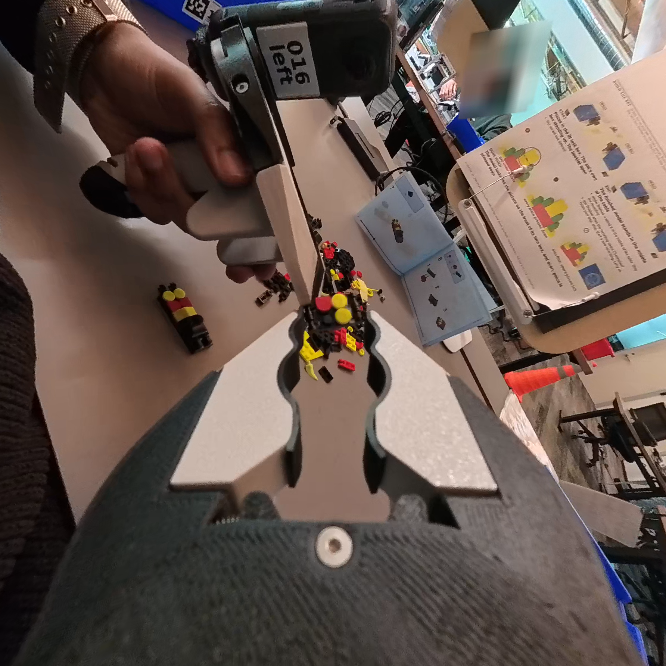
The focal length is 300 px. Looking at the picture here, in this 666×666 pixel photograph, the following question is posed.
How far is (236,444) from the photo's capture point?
0.071m

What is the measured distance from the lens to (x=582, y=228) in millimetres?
428

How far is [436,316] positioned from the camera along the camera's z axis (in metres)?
0.473

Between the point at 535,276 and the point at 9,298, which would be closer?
the point at 9,298

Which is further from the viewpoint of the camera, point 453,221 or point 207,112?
point 453,221

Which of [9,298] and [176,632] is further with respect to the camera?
[9,298]

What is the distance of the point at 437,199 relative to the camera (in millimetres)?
2097

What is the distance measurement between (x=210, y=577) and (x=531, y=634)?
4.6cm

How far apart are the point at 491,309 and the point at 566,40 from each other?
20.707 feet

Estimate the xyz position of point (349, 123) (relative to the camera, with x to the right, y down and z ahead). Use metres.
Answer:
(0.036, -0.418, 0.608)

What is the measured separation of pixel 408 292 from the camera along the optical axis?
51.6 centimetres

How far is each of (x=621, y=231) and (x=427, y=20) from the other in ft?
6.527

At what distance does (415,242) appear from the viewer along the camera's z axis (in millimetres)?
485

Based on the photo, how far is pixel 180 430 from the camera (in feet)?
0.244

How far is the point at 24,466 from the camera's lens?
0.434ft

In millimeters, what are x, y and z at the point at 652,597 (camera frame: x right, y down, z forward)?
(2013, 1659, 1825)

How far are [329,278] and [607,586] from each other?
340 mm
